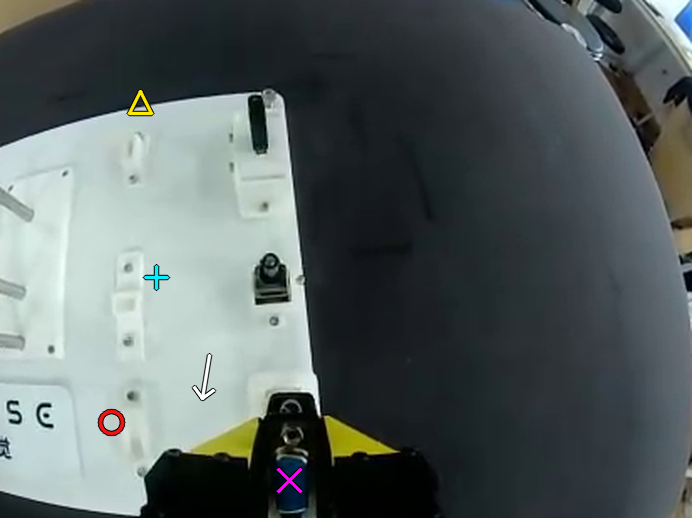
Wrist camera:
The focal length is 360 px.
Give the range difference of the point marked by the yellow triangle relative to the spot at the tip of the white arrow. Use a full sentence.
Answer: The range offset of the point marked by the yellow triangle beyond the spot at the tip of the white arrow is 4.9cm.
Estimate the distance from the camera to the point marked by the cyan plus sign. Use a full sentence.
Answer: The point marked by the cyan plus sign appears at a camera distance of 16.9cm.
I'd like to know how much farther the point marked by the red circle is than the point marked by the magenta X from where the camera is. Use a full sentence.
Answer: The additional distance from the camera to the point marked by the red circle, beyond the point marked by the magenta X, is 5.9cm.
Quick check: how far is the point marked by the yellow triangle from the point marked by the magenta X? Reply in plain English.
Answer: Straight-line distance, the point marked by the yellow triangle to the point marked by the magenta X: 25.0cm.
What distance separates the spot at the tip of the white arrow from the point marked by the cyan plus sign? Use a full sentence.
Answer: In the real scene, the spot at the tip of the white arrow and the point marked by the cyan plus sign are separated by 6.8cm, point to point.
